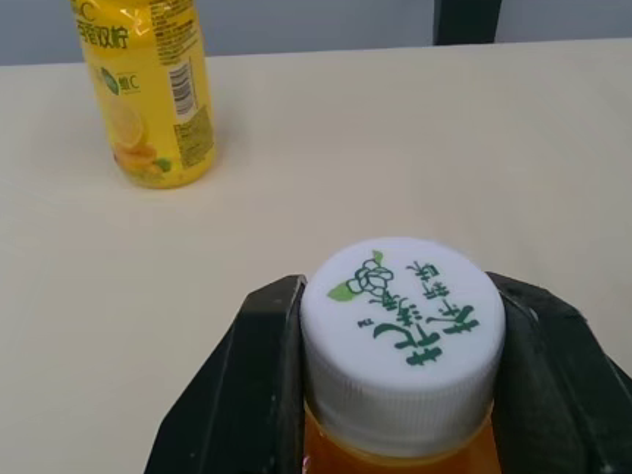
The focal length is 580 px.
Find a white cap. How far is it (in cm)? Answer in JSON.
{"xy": [403, 320], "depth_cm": 8.2}
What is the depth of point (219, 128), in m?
0.400
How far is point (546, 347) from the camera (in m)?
0.072
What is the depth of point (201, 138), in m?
0.339
